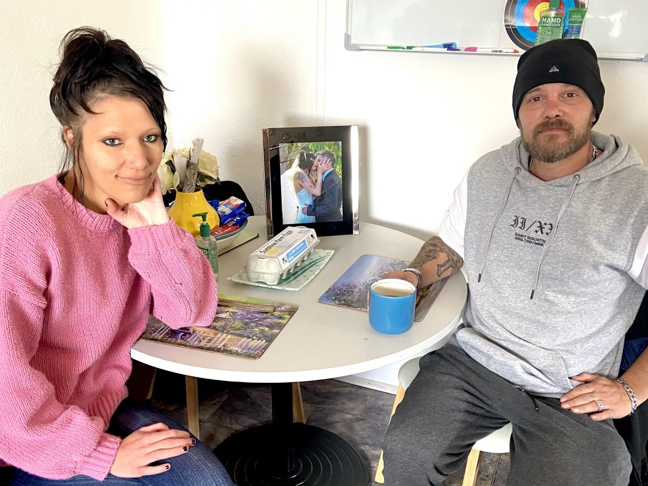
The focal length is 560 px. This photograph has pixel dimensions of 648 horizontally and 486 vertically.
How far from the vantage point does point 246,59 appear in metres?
2.01

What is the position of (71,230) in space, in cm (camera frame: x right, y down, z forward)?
(-47, -2, 104)

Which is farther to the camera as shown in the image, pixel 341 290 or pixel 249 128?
pixel 249 128

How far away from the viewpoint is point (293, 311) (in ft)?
4.25

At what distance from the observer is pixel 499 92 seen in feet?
5.61

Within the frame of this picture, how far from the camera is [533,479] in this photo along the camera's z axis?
121 cm

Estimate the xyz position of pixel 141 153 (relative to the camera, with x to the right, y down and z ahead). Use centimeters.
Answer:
(-34, -17, 105)

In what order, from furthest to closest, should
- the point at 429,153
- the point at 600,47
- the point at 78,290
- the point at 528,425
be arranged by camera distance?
1. the point at 429,153
2. the point at 600,47
3. the point at 528,425
4. the point at 78,290

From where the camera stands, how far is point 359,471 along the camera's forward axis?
5.94 feet

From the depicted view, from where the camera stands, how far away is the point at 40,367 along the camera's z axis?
1041 millimetres

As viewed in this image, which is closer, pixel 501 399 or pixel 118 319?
pixel 118 319

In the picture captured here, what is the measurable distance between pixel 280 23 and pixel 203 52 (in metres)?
0.34

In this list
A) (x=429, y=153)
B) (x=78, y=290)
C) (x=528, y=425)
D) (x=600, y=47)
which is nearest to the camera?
(x=78, y=290)

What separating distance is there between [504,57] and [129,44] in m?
1.26

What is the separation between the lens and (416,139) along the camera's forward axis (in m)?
1.87

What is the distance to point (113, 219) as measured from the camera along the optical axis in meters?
1.12

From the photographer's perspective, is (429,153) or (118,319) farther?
(429,153)

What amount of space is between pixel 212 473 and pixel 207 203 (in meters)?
0.72

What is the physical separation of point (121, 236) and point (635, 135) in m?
1.43

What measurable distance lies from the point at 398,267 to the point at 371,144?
0.57 meters

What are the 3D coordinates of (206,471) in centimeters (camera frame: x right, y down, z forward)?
(-24, 46, 112)

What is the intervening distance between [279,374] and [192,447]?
10.9 inches

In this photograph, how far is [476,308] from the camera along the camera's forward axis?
1.47 meters
